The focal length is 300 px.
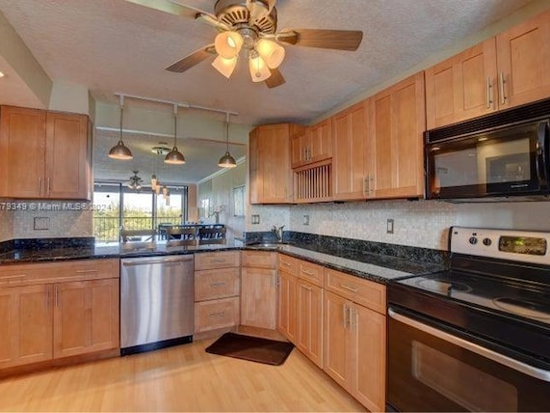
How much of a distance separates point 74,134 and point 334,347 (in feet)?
9.20

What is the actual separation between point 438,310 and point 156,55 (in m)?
2.34

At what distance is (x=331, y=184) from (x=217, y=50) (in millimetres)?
1550

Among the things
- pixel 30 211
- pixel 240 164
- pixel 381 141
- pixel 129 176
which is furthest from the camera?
pixel 129 176

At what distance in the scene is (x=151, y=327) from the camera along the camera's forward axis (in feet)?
8.74

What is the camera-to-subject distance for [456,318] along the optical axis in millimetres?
1263

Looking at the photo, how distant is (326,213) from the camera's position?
318 centimetres

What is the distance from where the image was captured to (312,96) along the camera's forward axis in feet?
9.12

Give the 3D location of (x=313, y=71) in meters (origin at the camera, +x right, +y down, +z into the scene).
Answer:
(0.31, -1.05, 2.32)

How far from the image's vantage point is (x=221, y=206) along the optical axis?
7920 millimetres

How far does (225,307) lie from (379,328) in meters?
1.69

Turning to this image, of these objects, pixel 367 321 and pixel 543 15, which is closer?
pixel 543 15

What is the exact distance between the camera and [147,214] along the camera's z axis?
9585 millimetres

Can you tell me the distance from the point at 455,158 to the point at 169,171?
769cm

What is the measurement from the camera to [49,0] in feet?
5.26

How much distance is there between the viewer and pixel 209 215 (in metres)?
9.03

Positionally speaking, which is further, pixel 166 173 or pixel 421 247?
pixel 166 173

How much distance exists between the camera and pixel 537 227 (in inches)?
58.3

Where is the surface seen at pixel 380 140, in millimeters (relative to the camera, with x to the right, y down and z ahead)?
(759, -471, 2093)

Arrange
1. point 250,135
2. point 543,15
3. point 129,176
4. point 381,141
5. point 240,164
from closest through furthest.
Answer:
point 543,15, point 381,141, point 250,135, point 240,164, point 129,176

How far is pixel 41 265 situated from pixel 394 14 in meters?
2.95

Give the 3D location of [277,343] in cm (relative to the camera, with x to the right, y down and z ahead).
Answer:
(3, 130, 283)
